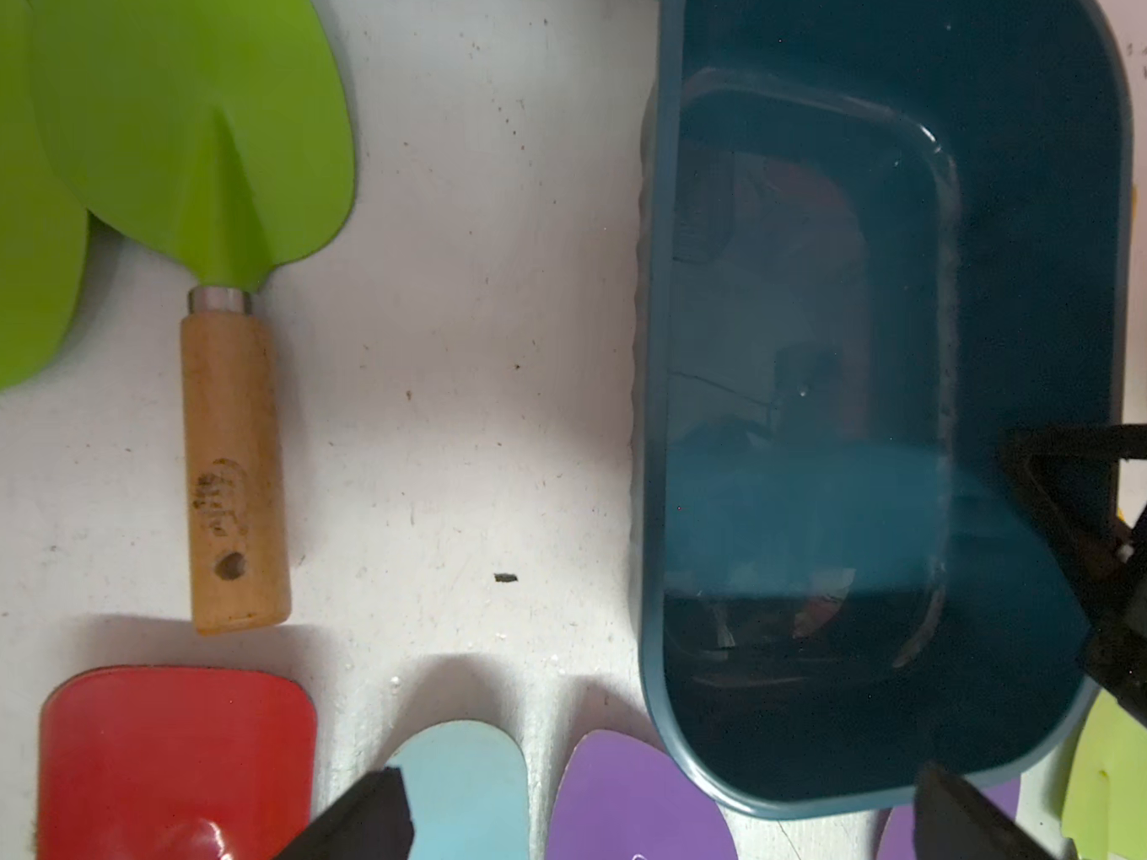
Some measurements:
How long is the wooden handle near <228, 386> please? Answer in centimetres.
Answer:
7.9 cm.
